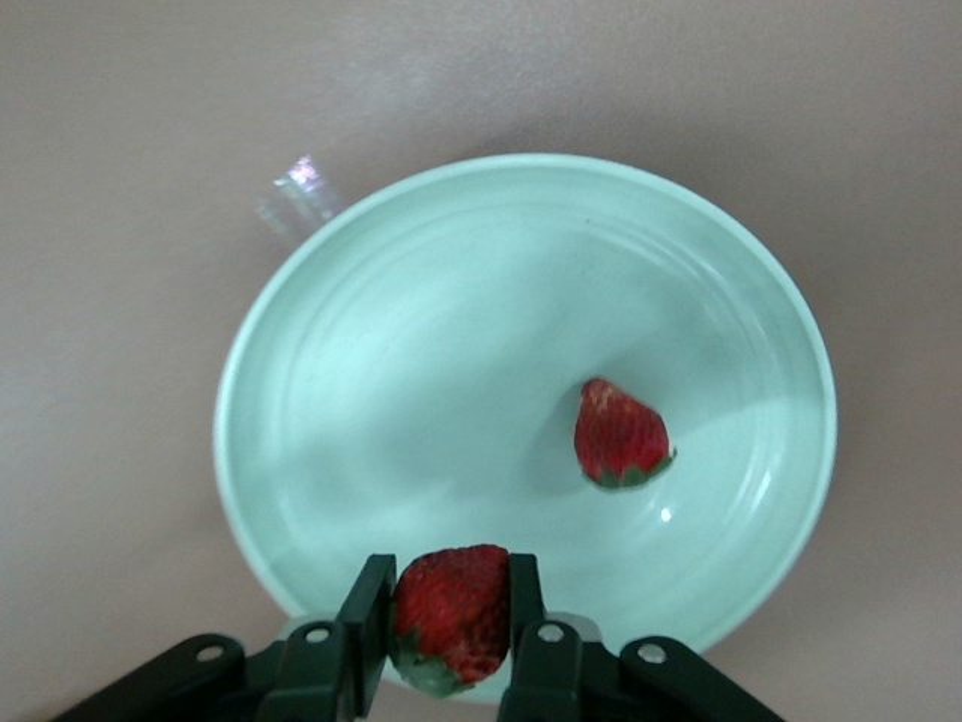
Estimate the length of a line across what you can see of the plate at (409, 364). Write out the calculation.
True size: about 18.7 cm
Edges: (227, 362), (835, 430)
Size in the image = sqrt((835 - 227)^2 + (430 - 362)^2) = 612 px
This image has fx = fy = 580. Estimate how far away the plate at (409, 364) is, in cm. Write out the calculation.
Depth = focal length * true size / size in the image = 580 * 18.7 / 612 = 17.7 cm
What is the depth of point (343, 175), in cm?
18.0
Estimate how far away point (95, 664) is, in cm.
24.8
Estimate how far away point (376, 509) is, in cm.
21.4
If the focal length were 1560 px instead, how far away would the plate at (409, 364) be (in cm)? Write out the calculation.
Depth = focal length * true size / size in the image = 1560 * 18.7 / 612 = 47.7 cm
